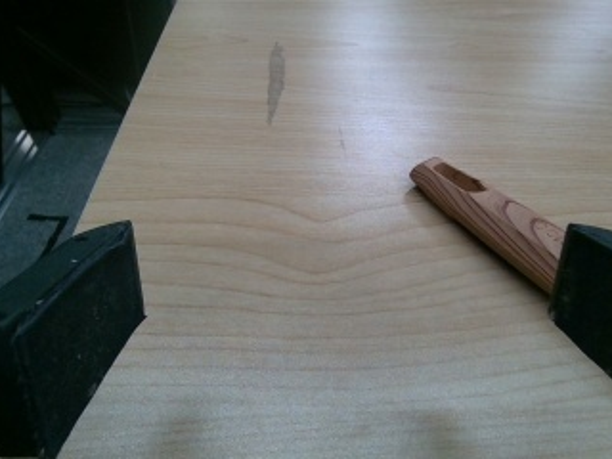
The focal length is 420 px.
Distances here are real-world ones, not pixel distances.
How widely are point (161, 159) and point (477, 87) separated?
0.18 meters

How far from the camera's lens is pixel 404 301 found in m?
0.14

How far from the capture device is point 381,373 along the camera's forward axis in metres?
0.12

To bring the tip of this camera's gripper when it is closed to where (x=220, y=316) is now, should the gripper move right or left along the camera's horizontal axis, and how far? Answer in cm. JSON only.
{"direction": "left", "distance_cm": 3.6}

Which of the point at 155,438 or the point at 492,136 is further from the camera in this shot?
the point at 492,136

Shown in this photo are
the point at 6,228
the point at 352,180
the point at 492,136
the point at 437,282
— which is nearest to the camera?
the point at 437,282

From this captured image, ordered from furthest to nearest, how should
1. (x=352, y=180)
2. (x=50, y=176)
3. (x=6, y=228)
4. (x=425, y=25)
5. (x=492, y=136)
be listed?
(x=50, y=176) → (x=6, y=228) → (x=425, y=25) → (x=492, y=136) → (x=352, y=180)

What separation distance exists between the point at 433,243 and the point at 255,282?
6.9 centimetres

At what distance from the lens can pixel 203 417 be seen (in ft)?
0.37

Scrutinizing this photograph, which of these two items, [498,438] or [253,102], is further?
[253,102]

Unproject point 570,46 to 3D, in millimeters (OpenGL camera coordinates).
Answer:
(185, 127, -289)

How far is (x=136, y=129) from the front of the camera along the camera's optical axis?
0.20 meters

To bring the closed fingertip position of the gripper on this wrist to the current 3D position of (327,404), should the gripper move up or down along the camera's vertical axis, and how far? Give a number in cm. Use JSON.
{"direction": "down", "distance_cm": 4.7}

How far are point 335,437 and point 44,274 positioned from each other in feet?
0.27

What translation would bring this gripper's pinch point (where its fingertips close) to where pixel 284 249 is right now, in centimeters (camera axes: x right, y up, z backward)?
(-1.7, -0.5, -4.1)

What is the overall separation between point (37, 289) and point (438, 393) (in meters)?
0.10

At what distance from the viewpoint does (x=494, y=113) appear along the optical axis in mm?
224

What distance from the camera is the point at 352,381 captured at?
0.12 meters

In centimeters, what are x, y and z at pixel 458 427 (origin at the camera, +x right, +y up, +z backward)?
(4.2, -5.4, -11.4)

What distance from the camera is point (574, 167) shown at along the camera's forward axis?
0.643 ft

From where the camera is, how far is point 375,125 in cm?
21.0

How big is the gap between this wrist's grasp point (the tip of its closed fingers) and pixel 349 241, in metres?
0.05

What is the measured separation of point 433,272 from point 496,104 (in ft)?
0.43

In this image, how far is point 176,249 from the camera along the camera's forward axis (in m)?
0.15

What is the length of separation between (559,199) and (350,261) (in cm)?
10.1

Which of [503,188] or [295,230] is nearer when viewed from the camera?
[295,230]

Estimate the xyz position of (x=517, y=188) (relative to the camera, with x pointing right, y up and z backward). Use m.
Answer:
(0.093, 0.018, -0.183)
